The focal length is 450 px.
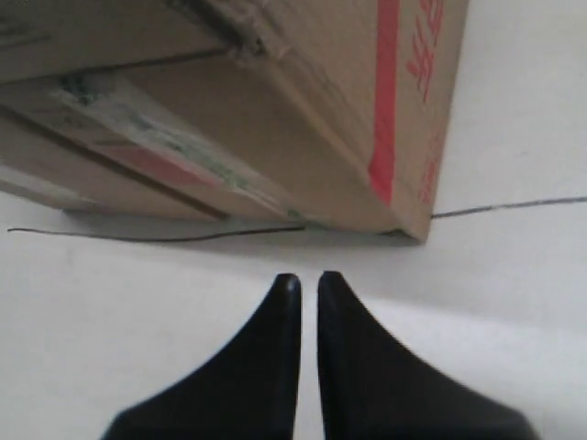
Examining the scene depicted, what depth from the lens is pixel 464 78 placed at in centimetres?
28.2

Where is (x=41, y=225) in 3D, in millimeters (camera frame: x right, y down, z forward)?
(-239, 23, 435)

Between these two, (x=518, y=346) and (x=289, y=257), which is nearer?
(x=518, y=346)

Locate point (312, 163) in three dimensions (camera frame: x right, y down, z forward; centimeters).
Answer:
(0.7, -1.4, 16.2)

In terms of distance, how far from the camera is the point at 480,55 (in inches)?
11.13

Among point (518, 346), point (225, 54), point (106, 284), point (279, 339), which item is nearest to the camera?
point (279, 339)

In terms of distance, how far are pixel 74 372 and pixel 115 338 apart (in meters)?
0.045

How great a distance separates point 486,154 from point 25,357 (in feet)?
1.283

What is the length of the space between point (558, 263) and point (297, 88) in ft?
0.580

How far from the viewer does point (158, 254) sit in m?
0.350

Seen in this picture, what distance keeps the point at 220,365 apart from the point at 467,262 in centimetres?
20.1

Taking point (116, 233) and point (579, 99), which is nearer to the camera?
point (579, 99)

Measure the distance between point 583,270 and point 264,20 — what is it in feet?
0.655

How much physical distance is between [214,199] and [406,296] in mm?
121

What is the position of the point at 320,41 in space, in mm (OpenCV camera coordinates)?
(7, -42, 120)

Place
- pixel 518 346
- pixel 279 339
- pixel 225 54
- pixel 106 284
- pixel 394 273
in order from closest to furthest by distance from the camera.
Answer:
1. pixel 279 339
2. pixel 225 54
3. pixel 518 346
4. pixel 394 273
5. pixel 106 284

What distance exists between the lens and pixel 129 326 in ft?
1.113

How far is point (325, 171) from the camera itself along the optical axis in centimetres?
16.7

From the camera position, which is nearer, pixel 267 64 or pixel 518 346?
pixel 267 64

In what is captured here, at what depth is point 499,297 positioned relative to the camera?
0.230m

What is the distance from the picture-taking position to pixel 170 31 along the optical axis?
0.102 meters

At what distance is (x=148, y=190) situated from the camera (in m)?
0.263

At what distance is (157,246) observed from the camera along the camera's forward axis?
354 mm
